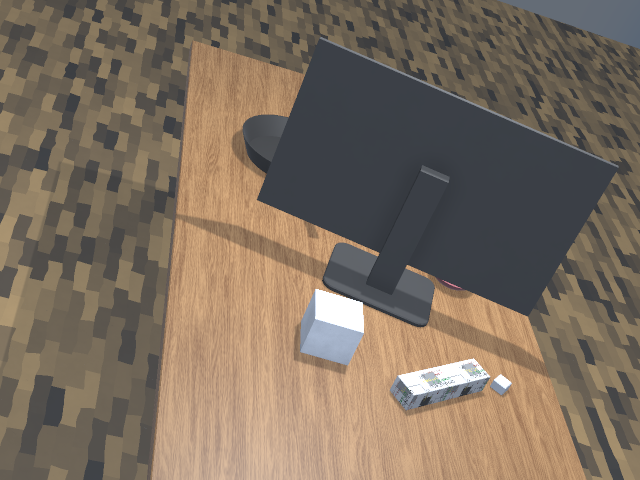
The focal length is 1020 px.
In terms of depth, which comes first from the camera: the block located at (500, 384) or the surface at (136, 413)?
I'd say the block located at (500, 384).
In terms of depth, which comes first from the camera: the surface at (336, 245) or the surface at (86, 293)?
I'd say the surface at (336, 245).
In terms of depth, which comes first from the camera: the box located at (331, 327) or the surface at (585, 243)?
I'd say the box located at (331, 327).
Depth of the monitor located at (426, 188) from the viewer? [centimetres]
It's 185 cm away.
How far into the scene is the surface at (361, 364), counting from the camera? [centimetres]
About 179 cm.
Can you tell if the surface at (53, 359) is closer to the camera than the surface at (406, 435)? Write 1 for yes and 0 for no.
0
